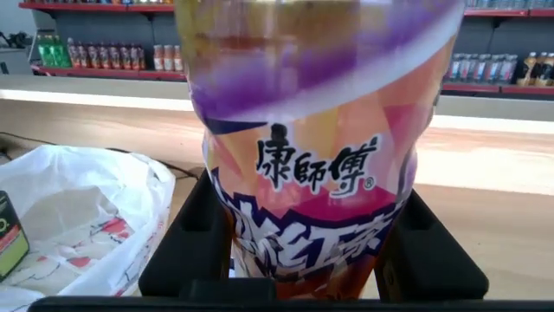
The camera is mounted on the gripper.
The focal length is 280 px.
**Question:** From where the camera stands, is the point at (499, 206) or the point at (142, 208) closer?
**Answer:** point at (142, 208)

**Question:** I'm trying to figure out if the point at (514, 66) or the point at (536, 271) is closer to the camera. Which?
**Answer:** point at (536, 271)

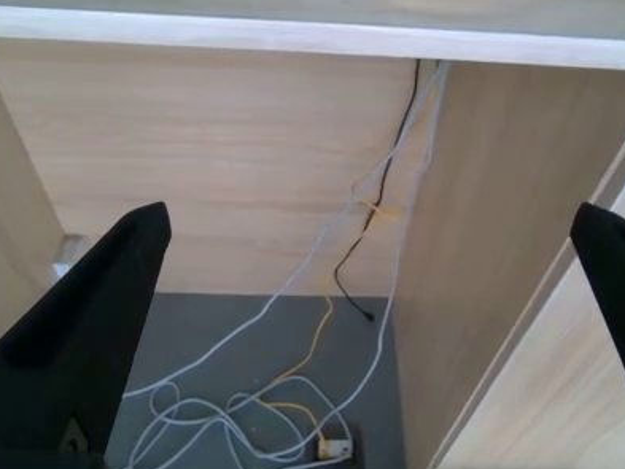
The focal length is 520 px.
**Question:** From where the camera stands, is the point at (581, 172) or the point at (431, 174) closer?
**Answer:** point at (581, 172)

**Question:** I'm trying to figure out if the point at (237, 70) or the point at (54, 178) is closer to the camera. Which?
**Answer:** point at (237, 70)

